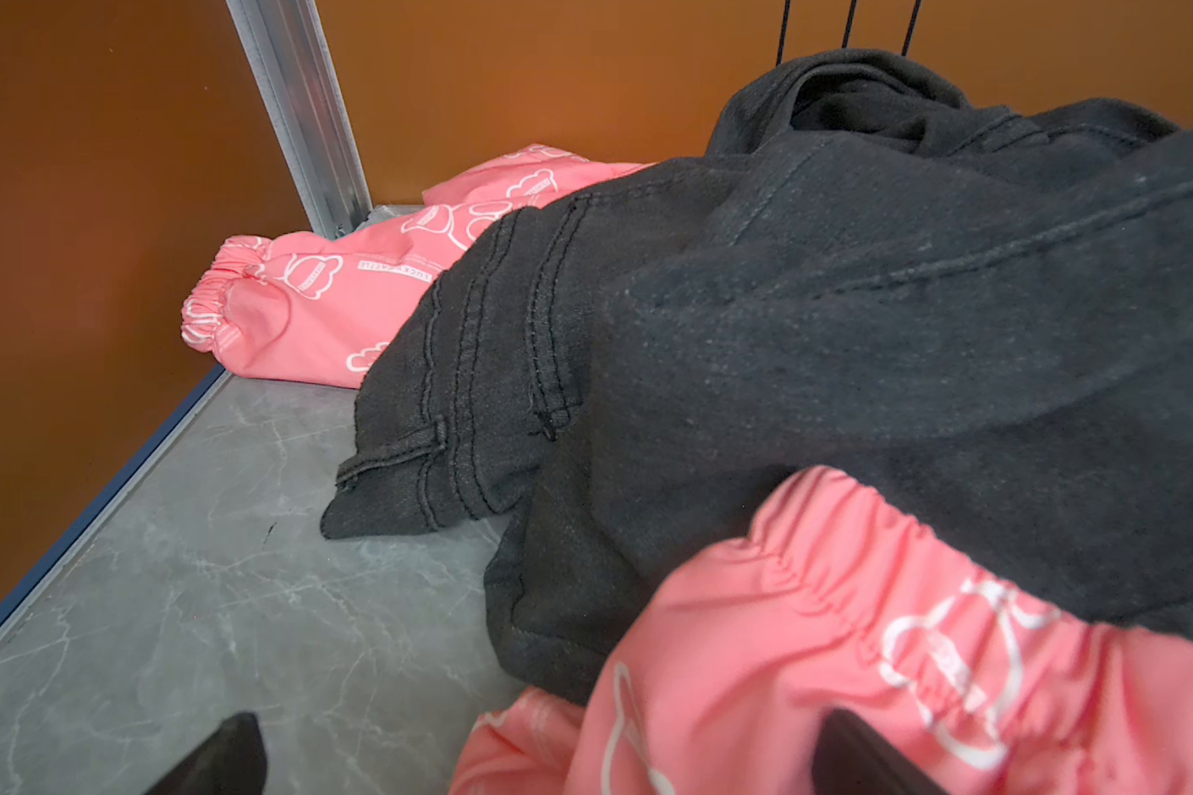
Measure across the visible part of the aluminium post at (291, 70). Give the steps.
True size ≈ 5.7 cm
Endpoints: (257, 84), (330, 56)
Size in the image = sqrt((330 - 257)^2 + (84 - 56)^2) = 78 px
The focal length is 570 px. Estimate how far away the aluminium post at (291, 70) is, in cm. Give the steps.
Distance from the camera = focal length * true size / size in the image = 570 * 5.7 / 78 = 41.7 cm
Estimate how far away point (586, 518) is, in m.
0.156
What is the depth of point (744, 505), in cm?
13.1
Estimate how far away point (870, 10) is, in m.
0.349
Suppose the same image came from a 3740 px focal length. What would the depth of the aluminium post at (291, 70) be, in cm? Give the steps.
Distance from the camera = focal length * true size / size in the image = 3740 * 5.7 / 78 = 273.3 cm
